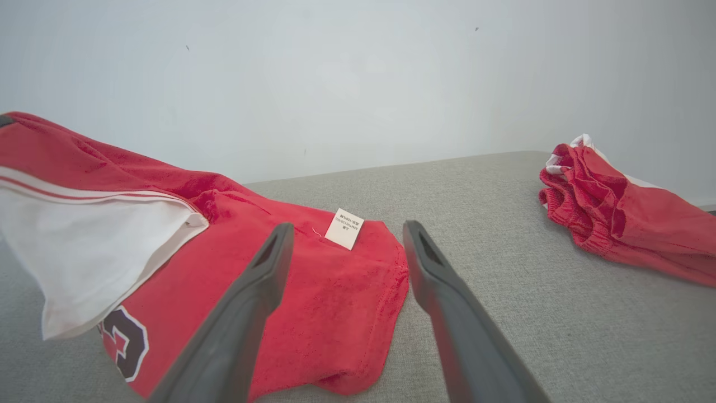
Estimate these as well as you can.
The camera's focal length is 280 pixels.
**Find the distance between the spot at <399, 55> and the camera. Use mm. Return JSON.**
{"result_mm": 531}

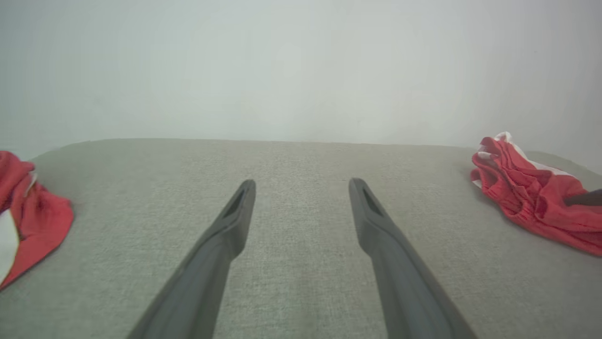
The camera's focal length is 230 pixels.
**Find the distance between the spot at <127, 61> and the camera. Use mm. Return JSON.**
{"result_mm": 435}

